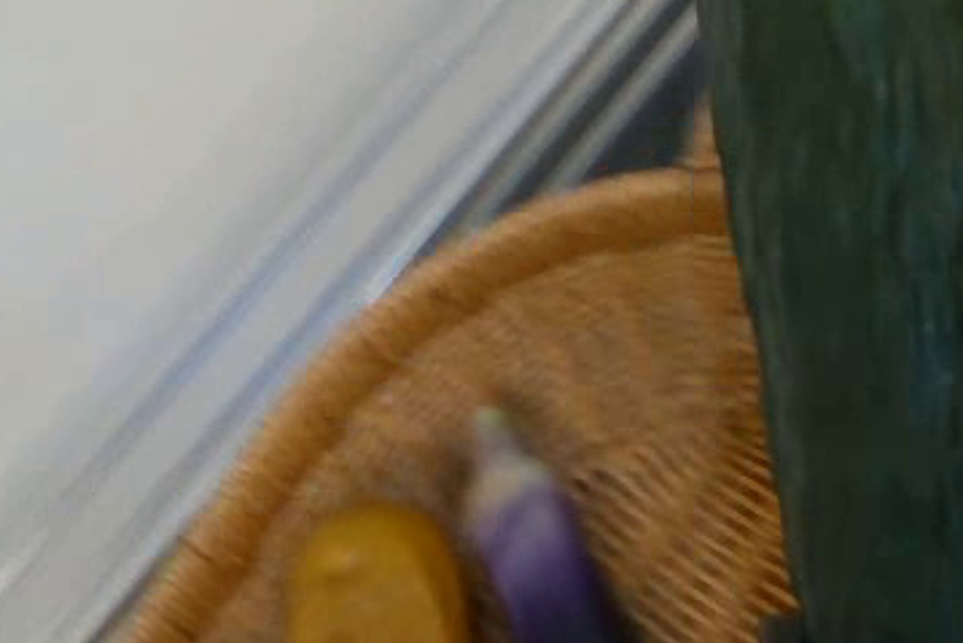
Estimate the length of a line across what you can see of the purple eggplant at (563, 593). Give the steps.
True size ≈ 2.9 cm
Edge pixels: (507, 622), (600, 575)
Apparent size = √((600 - 507)² + (622 - 575)²) = 104 px
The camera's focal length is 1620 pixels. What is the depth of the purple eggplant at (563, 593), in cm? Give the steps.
Distance from the camera = focal length · true size / apparent size = 1620 · 2.9 / 104 = 45.2 cm
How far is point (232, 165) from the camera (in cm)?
58.3
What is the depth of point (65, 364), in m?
0.56
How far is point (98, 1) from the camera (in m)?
0.52
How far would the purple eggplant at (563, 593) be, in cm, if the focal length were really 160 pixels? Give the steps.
Distance from the camera = focal length · true size / apparent size = 160 · 2.9 / 104 = 4.5 cm
